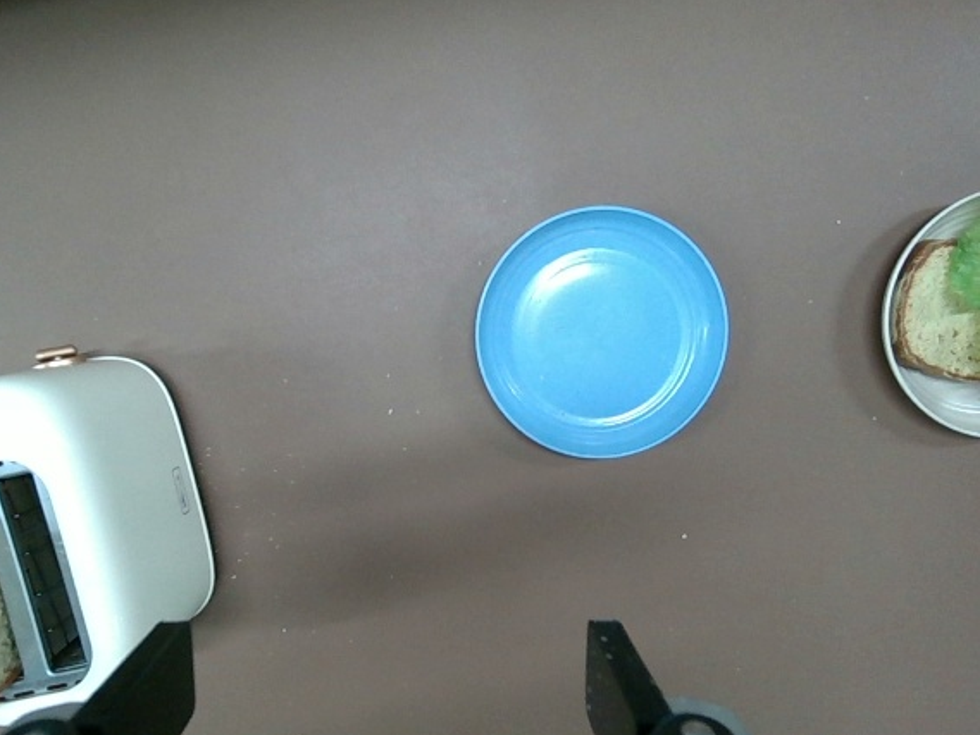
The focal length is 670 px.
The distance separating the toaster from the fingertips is 32 cm.
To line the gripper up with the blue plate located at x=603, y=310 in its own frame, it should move 15 cm to the right and 9 cm up.
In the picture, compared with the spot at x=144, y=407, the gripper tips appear lower.
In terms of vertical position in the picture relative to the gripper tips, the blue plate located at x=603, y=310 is further up.
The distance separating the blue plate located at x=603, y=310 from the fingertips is 42 cm.
